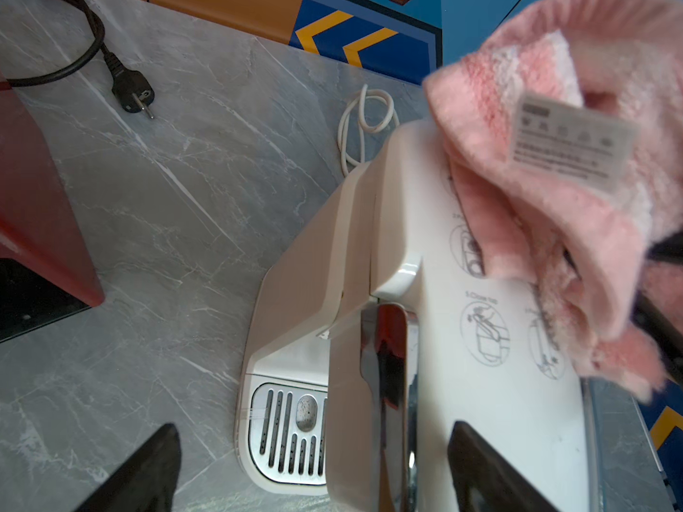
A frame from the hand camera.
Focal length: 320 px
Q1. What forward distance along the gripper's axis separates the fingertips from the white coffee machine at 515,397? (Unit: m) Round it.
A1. I'd say 0.02 meters.

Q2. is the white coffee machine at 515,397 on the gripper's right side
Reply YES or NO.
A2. YES

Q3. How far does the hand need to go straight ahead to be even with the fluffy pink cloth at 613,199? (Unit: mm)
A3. Something like 37 millimeters.

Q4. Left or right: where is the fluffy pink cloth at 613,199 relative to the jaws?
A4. Right, I think.

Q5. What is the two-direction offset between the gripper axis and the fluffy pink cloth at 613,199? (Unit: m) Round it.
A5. It's 0.09 meters to the right and 0.06 meters up in the gripper's frame.

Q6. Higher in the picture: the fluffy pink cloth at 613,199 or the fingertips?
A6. In the picture, the fluffy pink cloth at 613,199 appears higher than the fingertips.

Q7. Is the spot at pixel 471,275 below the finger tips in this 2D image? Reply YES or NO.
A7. NO.

